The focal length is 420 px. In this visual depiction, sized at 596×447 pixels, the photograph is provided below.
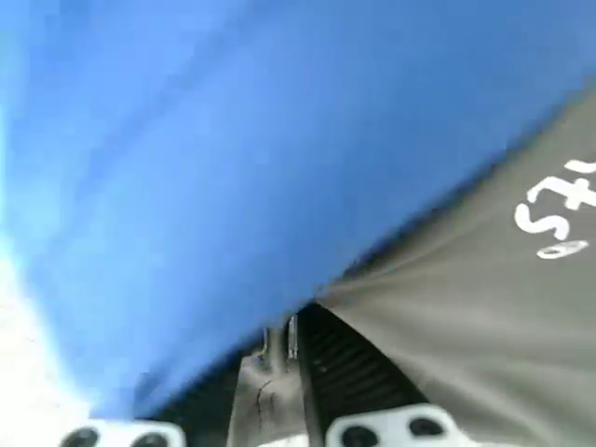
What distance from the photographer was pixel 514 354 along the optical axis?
0.458ft

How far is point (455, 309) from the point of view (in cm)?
13.7

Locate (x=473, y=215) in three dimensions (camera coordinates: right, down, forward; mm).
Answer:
(54, -1, 123)

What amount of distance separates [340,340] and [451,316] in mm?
55

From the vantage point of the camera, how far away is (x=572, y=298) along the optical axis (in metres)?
0.131

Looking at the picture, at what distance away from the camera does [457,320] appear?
13.8 cm

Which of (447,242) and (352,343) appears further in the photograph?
(447,242)

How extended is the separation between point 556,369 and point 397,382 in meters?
0.086

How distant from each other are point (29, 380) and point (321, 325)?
123mm

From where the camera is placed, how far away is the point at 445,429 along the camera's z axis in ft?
0.241

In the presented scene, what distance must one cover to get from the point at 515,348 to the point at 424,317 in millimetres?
32

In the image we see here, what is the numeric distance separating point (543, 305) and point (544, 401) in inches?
1.37

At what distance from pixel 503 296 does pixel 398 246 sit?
0.038m

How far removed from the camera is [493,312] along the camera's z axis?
0.136 meters

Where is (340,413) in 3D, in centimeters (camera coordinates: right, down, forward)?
(1.0, 3.6, 7.9)

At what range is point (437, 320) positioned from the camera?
0.138 m

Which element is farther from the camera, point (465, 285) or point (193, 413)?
point (465, 285)

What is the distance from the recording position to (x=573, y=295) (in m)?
0.130

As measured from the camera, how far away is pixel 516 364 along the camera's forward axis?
0.140m

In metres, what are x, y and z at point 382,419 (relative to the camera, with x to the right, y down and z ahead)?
(0.017, 0.035, 0.075)
